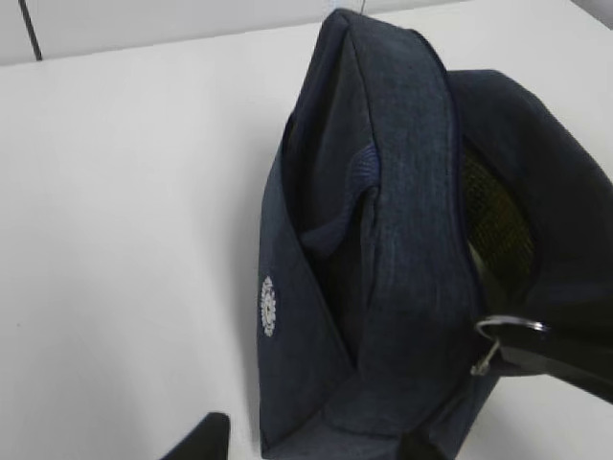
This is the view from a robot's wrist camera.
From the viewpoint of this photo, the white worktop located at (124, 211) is 15.7in away.
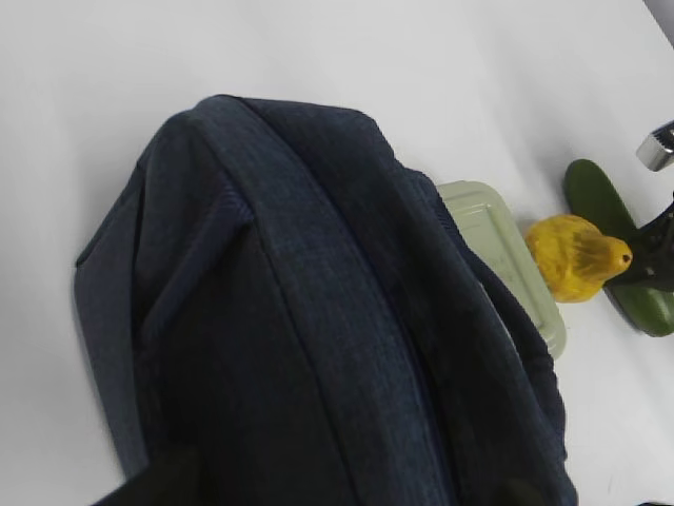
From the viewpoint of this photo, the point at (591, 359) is 17.1in away.
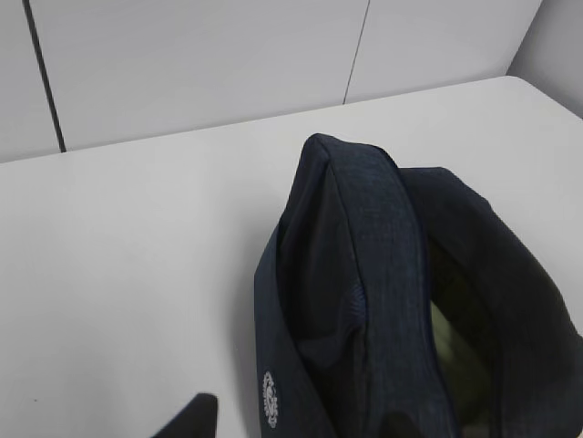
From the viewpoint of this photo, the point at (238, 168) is 22.3in away.
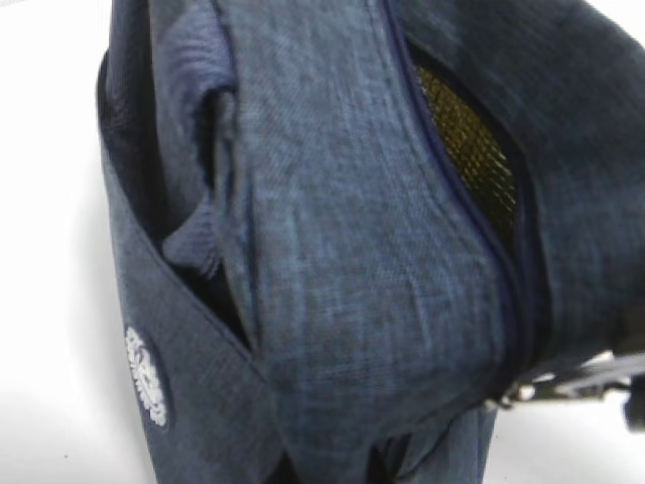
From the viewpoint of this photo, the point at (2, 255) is 11.0in away.
